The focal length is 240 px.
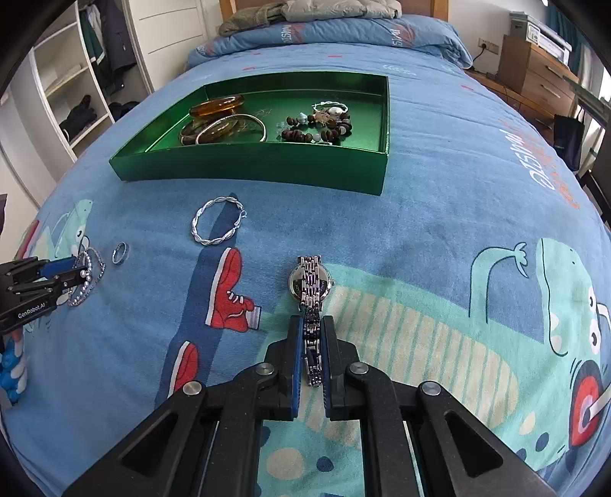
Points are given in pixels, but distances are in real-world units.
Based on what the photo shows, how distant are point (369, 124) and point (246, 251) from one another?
18.3 cm

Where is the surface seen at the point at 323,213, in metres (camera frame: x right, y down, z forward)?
(0.008, -0.030, 0.147)

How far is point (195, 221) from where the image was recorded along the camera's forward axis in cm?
15.3

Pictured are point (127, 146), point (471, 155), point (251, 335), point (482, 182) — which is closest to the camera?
point (251, 335)

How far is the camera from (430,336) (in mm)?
104

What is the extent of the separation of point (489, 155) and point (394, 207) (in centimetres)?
16.4

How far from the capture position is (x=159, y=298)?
0.129m

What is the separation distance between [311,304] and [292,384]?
0.170ft

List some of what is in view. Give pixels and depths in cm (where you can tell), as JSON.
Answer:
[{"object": "twisted silver bangle", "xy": [219, 201]}, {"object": "silver watch", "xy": [311, 285], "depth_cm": 12.0}, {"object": "folded quilt", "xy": [325, 34]}, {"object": "green tray", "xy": [248, 168], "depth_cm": 16.2}]

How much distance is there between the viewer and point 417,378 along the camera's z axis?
9.5cm

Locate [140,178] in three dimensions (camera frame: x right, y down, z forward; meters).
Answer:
(-0.190, -0.092, 0.199)

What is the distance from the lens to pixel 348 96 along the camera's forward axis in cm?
25.6

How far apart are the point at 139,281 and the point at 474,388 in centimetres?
21.9

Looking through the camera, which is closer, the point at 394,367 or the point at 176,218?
the point at 394,367

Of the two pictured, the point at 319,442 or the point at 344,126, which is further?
the point at 344,126

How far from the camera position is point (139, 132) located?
0.695 feet

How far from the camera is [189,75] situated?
2.027 ft

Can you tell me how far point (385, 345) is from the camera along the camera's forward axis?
0.348ft
